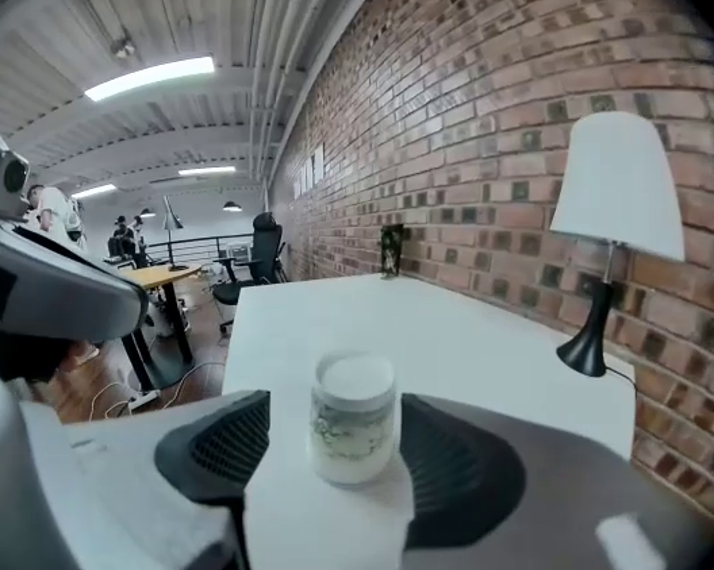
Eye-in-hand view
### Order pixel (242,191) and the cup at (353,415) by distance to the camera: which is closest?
The cup at (353,415).

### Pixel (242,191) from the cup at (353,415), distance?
518 centimetres.

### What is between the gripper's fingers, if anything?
a whitish jar with a lid

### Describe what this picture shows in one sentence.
A robot gripper with dark ridged pads is positioned around a pale lidded jar at a white table, with a lamp beside a brick wall and an office-like room with people in the background.

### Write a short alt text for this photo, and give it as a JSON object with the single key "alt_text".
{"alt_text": "Wide-angle view of a robot gripper around a white jar at a white table, next to a brick wall and a table lamp"}

